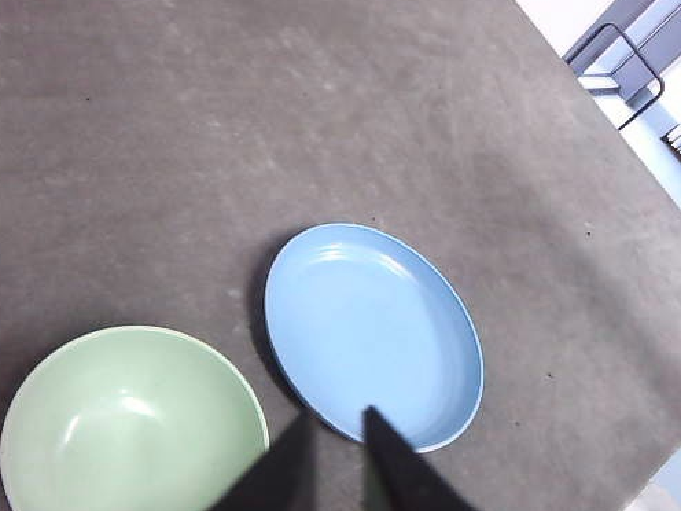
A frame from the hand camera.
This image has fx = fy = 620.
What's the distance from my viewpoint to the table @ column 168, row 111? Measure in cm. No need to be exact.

About 54 cm

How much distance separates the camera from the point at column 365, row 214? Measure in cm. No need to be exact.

About 60 cm

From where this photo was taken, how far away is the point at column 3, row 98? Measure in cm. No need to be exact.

About 47 cm

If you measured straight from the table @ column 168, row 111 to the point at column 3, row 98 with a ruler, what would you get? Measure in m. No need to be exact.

About 0.13 m

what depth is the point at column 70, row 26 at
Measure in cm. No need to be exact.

About 54 cm

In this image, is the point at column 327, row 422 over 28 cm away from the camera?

Yes

